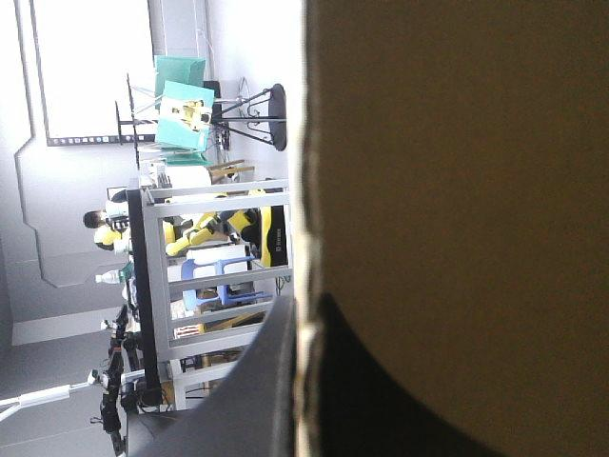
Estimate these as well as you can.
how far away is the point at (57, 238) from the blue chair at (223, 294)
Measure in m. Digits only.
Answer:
2.0
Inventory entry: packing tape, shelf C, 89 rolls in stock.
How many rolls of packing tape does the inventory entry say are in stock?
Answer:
The entry says there are 89 rolls of packing tape in stock.
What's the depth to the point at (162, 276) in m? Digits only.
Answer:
1.7
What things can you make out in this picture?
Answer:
I can see a large brown surface up close, a metal frame, a blue chair, yellow and black equipment, teal-green items, a clear bottle and a pale wall.
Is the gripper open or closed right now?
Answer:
I can't tell for sure, because the big brown surface and the blurry dark shape in front of it hide whether the gripper is open or closed.
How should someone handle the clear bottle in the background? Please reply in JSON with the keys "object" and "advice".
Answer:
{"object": "clear bottle", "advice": "Grip it gently around the middle and keep it upright so it isn't crushed or spilled."}
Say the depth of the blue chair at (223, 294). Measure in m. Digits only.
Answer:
4.0
